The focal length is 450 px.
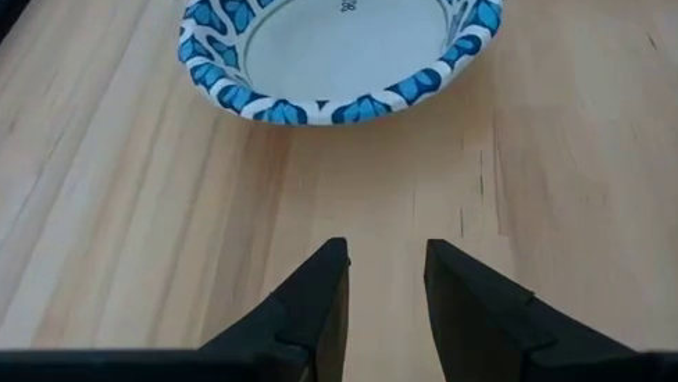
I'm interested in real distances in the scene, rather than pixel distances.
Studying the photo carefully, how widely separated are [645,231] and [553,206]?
0.04 metres

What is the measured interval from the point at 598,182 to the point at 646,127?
0.04m

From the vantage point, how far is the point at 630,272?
0.586 ft

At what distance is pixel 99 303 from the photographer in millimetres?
232

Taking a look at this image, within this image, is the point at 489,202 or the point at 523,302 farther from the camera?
the point at 489,202

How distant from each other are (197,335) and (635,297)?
0.616ft

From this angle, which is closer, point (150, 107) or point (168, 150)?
point (168, 150)

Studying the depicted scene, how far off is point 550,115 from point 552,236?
0.07m

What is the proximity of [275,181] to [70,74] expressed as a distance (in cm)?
21.2

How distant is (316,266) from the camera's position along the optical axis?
3.48 inches

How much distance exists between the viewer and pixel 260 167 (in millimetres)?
254

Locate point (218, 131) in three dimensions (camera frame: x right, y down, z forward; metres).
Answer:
(-0.073, -0.036, 0.276)

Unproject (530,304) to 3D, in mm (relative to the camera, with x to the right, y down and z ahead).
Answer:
(31, 18, 71)

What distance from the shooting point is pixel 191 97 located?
0.978 feet

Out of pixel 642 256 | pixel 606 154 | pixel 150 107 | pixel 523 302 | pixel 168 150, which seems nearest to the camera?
pixel 523 302

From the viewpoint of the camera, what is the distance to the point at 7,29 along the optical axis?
39.8cm

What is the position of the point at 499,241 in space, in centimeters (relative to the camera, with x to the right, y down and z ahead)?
(7.2, 2.2, 19.9)

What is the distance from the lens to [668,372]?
0.04 meters

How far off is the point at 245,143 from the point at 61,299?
12.5cm

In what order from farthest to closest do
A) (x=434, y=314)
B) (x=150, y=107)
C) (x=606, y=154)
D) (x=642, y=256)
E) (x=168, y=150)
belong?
(x=150, y=107) > (x=168, y=150) > (x=606, y=154) > (x=642, y=256) > (x=434, y=314)

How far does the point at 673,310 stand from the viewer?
168 millimetres

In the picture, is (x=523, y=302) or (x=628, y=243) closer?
(x=523, y=302)

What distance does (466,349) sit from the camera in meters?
0.08
